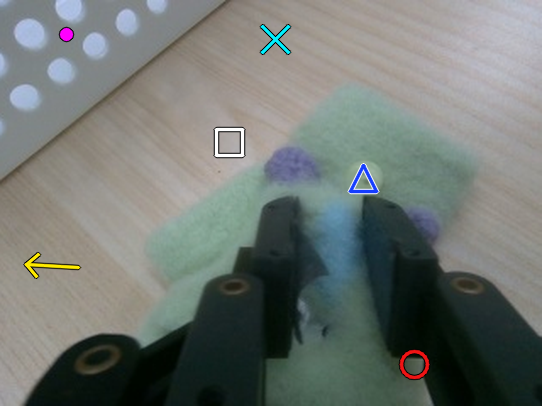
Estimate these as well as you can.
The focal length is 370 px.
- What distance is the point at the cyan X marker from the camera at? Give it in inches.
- The point at the cyan X marker lies at roughly 6 inches from the camera.
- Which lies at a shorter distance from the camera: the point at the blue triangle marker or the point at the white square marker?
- Of the point at the blue triangle marker and the point at the white square marker, the lower depth value goes to the point at the blue triangle marker.
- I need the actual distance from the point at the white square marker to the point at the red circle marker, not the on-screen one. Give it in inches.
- Taking depth into account, the point at the white square marker and the point at the red circle marker are 4 inches apart.
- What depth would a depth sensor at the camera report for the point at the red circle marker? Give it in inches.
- The distance from the camera to the point at the red circle marker is 3 inches.
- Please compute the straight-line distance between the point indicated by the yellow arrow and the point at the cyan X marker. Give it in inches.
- In the real scene, the point indicated by the yellow arrow and the point at the cyan X marker are separated by 5 inches, point to point.
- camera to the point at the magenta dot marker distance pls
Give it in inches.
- From where the picture was taken, the point at the magenta dot marker is about 5 inches away.
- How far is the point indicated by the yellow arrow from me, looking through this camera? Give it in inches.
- From the viewpoint of this photo, the point indicated by the yellow arrow is 5 inches away.
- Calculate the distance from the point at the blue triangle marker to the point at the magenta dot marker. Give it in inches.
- The point at the blue triangle marker and the point at the magenta dot marker sit about 4 inches from each other.
